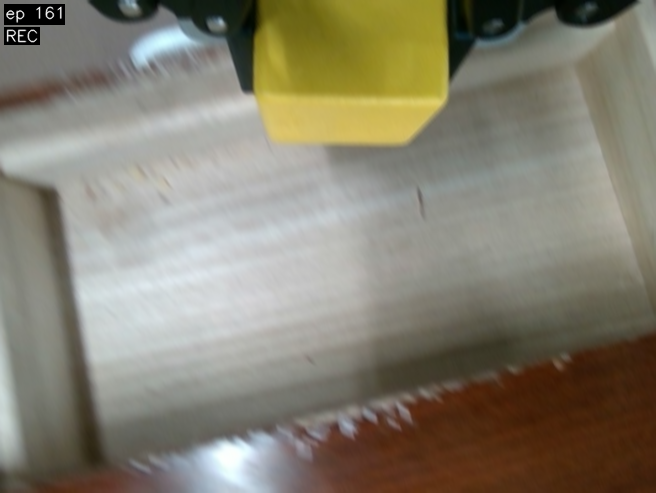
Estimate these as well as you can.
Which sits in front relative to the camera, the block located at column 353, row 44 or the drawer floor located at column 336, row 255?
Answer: The block sits closer.
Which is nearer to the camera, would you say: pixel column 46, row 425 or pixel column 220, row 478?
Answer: That would be pixel column 220, row 478.
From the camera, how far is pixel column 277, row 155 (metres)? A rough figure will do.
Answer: I'd say 0.26 meters.
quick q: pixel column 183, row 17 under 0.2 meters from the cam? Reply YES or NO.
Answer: YES
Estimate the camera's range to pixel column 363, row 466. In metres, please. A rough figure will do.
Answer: Close to 0.16 meters.
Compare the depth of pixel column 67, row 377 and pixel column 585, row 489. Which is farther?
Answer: Pixel column 67, row 377, I'd say.
